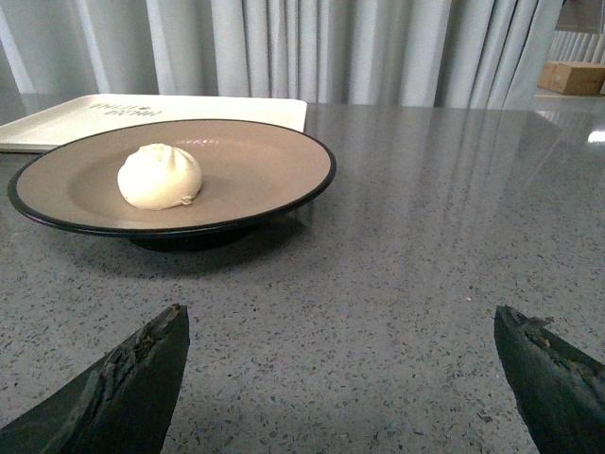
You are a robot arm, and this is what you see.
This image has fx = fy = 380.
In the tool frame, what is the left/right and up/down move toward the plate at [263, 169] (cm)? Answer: The gripper should go 4 cm left and 5 cm down.
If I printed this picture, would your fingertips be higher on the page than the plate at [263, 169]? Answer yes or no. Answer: No.
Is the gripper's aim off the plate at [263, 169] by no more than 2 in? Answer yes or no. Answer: No
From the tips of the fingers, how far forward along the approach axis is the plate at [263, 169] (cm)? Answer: Estimated 23 cm.
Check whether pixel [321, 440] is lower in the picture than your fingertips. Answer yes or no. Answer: Yes.
